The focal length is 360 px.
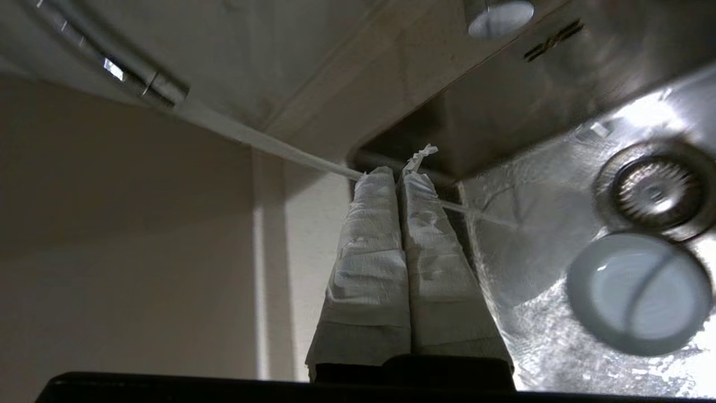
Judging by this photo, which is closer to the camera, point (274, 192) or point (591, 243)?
point (591, 243)

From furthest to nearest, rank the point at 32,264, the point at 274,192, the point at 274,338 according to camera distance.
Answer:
1. the point at 274,192
2. the point at 274,338
3. the point at 32,264

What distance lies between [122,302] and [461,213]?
45.8 centimetres

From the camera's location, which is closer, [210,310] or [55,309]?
[55,309]

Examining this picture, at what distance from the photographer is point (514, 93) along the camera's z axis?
1.252ft

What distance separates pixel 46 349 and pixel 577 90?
1.991 ft

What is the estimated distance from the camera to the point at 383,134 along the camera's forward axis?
0.419m

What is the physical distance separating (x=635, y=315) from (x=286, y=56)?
489 millimetres

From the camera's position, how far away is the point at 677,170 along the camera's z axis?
0.373m

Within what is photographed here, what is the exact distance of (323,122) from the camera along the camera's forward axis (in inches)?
19.84

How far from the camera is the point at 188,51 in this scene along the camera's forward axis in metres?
0.414

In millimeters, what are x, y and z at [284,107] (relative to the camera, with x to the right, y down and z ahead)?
(-109, -138, 519)

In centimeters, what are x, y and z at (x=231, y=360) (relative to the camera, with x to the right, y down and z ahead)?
(-16.6, 20.2, 46.3)

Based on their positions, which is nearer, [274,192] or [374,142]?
[374,142]

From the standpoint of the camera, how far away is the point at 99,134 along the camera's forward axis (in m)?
0.442

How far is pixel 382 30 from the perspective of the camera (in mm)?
397

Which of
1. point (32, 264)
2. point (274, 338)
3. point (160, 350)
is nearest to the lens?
point (32, 264)

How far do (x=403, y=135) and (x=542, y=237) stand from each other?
0.744ft

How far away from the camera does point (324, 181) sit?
1.606 ft

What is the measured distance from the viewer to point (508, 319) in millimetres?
486

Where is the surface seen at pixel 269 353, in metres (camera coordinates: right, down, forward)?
(-0.121, 0.201, 0.483)

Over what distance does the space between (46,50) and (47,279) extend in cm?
24.8

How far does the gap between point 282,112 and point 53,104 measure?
10.65 inches
